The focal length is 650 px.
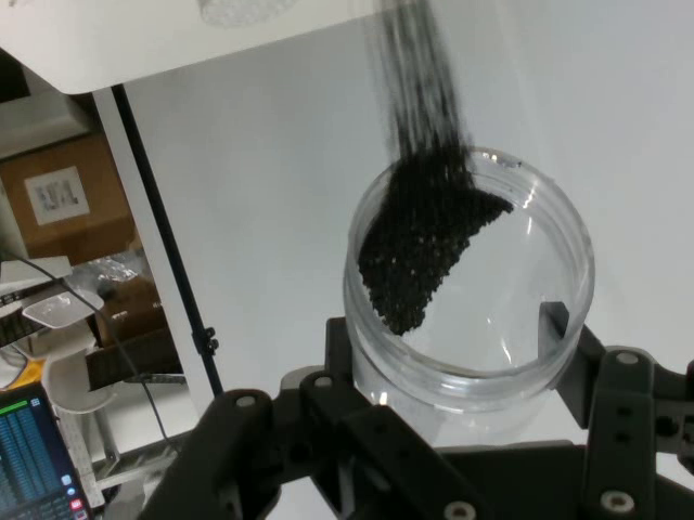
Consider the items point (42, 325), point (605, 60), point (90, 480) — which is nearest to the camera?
point (605, 60)

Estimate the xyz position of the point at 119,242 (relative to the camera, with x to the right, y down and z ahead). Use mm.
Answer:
(-462, -36, 1336)

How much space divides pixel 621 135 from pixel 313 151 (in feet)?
1.739

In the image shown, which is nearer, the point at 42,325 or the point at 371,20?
the point at 371,20

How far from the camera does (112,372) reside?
1.867 meters

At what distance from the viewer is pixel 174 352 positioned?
185.7 cm

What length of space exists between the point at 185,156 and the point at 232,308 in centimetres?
28.6

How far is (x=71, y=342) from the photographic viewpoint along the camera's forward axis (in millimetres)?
2290

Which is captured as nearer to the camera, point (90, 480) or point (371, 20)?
point (371, 20)

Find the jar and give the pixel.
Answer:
[477,281]

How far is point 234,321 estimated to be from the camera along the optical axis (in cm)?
120.0

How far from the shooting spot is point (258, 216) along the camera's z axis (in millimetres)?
1182

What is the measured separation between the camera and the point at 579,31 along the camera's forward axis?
3.653ft

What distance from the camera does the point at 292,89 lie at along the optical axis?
1162 millimetres

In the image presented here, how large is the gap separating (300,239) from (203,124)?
0.882 feet

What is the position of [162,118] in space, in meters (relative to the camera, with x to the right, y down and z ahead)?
(-0.330, -0.251, 1.171)

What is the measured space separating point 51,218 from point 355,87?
0.669 m

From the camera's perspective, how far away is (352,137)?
1.169 metres
